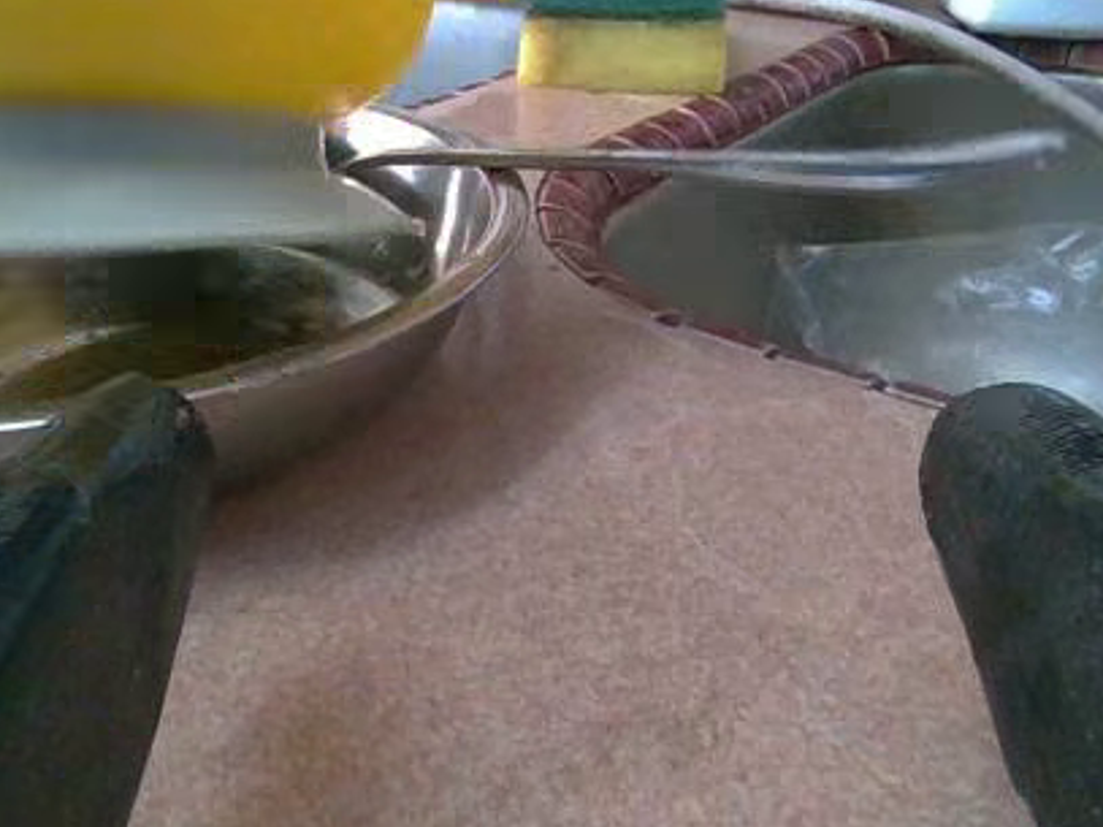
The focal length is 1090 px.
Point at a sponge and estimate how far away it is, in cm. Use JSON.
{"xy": [616, 23], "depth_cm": 35.4}
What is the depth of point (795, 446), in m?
0.169
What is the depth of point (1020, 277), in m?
0.405
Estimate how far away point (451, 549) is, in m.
0.148
